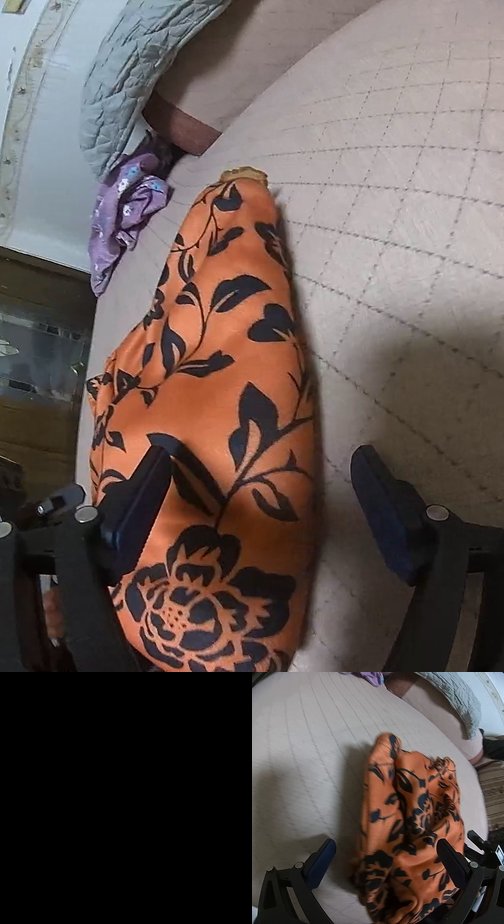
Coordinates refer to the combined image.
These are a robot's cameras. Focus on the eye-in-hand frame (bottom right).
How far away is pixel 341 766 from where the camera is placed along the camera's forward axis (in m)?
0.147

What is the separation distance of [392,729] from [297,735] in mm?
196

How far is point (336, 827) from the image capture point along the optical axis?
12.2 centimetres

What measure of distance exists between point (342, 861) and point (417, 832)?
0.088 meters

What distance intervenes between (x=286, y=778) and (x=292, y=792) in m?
0.019

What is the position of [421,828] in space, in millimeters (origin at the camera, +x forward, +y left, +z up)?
(120, -46, -33)

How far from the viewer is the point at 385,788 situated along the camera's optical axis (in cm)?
11.6

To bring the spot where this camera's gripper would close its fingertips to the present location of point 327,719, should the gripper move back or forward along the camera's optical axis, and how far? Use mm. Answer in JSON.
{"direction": "forward", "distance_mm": 28}

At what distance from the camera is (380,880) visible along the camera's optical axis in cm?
8.9

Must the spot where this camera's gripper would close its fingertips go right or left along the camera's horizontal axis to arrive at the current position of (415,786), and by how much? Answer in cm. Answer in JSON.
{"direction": "right", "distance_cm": 3.3}

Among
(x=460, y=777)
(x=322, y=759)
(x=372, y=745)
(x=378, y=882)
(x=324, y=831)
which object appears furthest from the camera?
(x=460, y=777)

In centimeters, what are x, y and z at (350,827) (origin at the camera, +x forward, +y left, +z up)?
(13.0, 3.1, -3.3)

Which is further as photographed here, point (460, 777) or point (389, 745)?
point (460, 777)

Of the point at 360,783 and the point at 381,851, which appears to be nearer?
the point at 381,851

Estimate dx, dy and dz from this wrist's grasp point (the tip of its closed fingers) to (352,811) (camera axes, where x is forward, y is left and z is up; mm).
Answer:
(10, 38, 27)

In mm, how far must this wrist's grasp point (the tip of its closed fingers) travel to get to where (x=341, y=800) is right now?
65

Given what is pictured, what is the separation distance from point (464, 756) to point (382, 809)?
0.860 metres

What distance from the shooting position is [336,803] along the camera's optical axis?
0.130 m

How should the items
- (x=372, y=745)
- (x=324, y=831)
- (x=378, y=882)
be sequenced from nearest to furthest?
1. (x=378, y=882)
2. (x=324, y=831)
3. (x=372, y=745)

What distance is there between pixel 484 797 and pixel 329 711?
39.22 inches

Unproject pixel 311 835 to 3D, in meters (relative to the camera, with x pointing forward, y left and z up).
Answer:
(0.105, 0.069, -0.037)

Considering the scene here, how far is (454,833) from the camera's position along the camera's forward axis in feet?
0.436

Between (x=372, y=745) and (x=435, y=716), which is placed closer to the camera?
(x=372, y=745)

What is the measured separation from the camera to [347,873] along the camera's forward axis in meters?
0.110

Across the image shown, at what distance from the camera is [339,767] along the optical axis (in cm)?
14.5

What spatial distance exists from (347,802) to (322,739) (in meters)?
0.099

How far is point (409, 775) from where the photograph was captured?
0.417 feet
